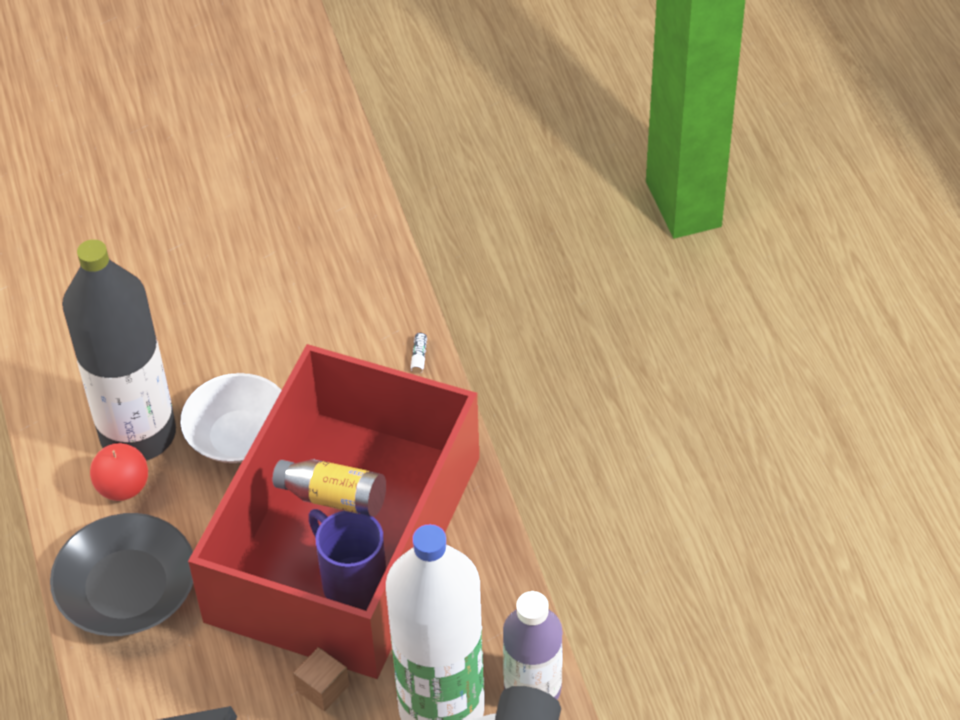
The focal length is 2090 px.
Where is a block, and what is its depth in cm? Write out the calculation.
Position in the image: (321, 679)
Opposite edges: (303, 663), (339, 695)
Apparent span = sqrt((339 - 303)^2 + (695 - 663)^2) = 48 px
Actual span: about 5.0 cm
Depth = focal length * actual span / apparent span = 2090 * 5.0 / 48 = 217.7 cm
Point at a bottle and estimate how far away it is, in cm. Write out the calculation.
Position in the image: (436, 631)
Opposite edges: (390, 624), (480, 621)
Apparent span = sqrt((480 - 390)^2 + (624 - 621)^2) = 90 px
Actual span: about 8.5 cm
Depth = focal length * actual span / apparent span = 2090 * 8.5 / 90 = 197.4 cm
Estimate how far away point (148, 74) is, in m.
2.734
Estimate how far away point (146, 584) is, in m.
2.243
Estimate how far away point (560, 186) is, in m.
3.629
